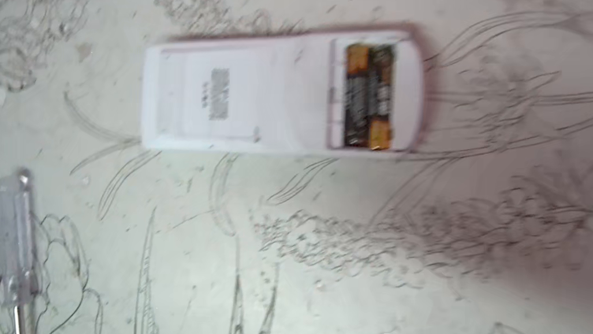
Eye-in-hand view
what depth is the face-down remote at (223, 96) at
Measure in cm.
19.9
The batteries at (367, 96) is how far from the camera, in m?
0.181
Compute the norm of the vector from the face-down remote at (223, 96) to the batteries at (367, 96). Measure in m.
0.072
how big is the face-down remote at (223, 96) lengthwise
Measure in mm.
144
